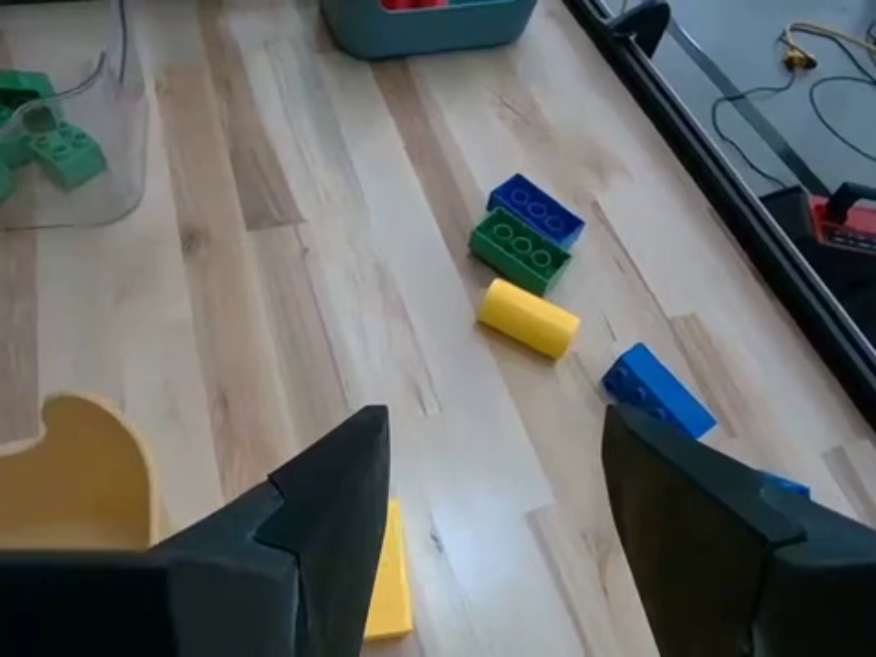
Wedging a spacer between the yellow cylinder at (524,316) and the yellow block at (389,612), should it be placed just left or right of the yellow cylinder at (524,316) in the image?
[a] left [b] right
[a]
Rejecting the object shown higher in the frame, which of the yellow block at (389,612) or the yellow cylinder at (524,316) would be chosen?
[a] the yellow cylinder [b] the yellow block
[b]
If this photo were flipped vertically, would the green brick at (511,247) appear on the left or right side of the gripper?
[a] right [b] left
[a]
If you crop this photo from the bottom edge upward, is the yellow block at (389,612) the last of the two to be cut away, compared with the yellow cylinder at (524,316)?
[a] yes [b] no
[b]
